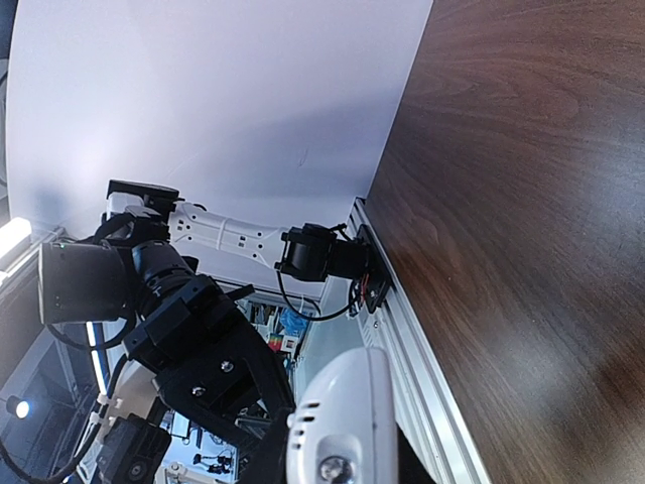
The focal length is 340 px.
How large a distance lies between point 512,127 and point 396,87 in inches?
15.97

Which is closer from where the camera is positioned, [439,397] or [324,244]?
[439,397]

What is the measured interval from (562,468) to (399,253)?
1.183 feet

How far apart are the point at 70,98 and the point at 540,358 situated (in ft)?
3.01

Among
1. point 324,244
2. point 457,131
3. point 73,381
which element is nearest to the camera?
point 457,131

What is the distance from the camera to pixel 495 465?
0.667ft

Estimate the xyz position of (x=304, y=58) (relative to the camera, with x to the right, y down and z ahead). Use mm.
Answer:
(-44, -350, 600)

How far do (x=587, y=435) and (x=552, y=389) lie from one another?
4.3 cm

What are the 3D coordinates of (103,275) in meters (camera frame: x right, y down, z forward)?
(-0.151, 0.024, 0.196)

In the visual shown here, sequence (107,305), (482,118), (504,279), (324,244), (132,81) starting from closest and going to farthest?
(107,305) → (504,279) → (482,118) → (324,244) → (132,81)

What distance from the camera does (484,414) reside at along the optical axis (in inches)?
9.32

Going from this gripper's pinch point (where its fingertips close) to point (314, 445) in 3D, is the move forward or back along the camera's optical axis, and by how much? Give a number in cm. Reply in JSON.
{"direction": "back", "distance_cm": 2.8}

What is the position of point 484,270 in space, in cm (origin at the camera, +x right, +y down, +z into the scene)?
(14.4, 2.8, 29.1)

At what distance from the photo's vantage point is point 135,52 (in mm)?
558

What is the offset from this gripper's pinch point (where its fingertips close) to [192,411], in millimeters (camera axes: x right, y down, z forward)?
(-72, 35, 62)

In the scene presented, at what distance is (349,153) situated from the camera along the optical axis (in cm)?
69.5

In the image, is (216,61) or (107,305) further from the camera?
(216,61)

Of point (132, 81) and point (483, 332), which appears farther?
point (132, 81)

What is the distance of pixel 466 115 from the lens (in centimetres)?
37.1

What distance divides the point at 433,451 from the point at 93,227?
2.795ft

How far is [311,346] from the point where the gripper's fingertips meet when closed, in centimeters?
79.7

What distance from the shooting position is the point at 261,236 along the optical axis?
509mm

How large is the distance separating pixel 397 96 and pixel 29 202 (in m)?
0.95

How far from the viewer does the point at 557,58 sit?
0.730 feet

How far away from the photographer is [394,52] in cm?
60.0

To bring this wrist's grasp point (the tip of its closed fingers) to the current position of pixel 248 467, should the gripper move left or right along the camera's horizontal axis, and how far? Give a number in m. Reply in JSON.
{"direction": "left", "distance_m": 0.019}

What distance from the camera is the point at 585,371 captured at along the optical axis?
16.0 centimetres
